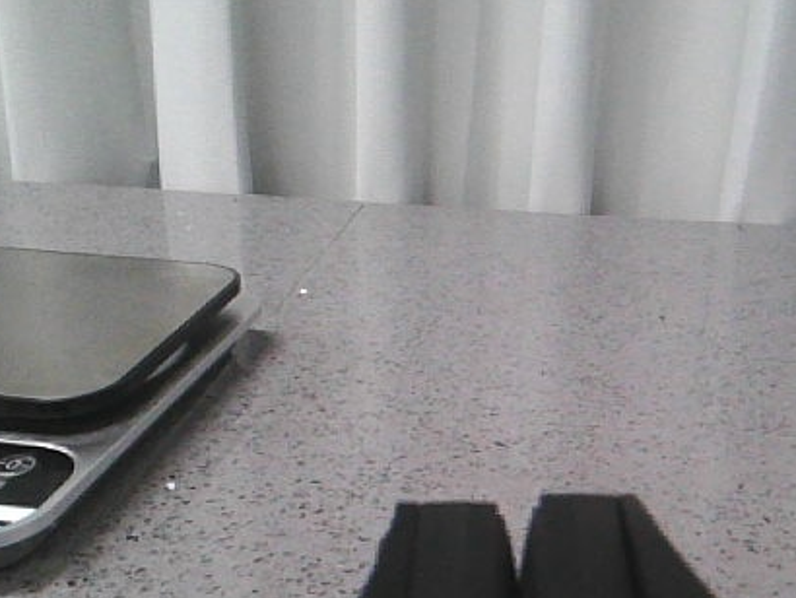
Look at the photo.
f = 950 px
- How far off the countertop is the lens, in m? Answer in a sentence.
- The camera is at 0.175 m.
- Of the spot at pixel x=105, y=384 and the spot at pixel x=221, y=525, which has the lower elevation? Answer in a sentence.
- It's the spot at pixel x=221, y=525.
